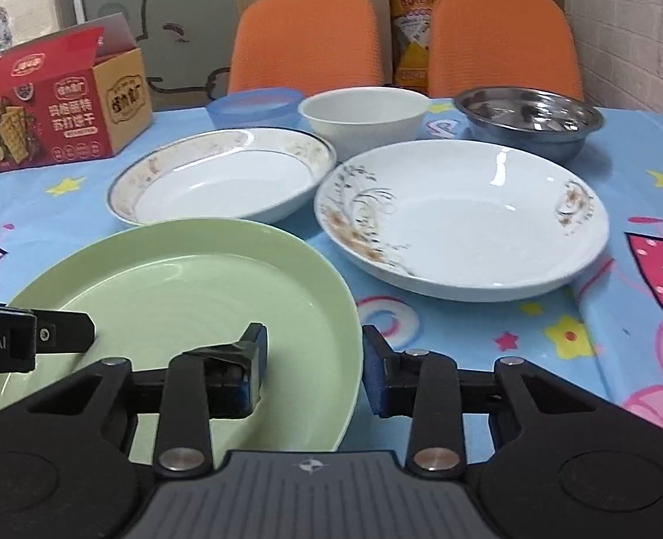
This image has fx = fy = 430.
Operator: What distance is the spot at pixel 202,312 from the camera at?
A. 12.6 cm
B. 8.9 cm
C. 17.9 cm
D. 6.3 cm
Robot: C
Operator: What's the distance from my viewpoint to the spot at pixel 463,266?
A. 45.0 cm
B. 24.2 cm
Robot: B
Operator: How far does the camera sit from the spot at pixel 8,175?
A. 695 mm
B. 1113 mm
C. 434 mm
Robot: C
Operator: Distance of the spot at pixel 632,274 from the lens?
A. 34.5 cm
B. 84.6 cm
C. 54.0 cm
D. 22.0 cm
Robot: D
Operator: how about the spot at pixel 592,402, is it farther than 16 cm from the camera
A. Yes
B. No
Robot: B
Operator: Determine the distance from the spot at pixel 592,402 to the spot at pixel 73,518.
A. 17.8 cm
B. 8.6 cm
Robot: B
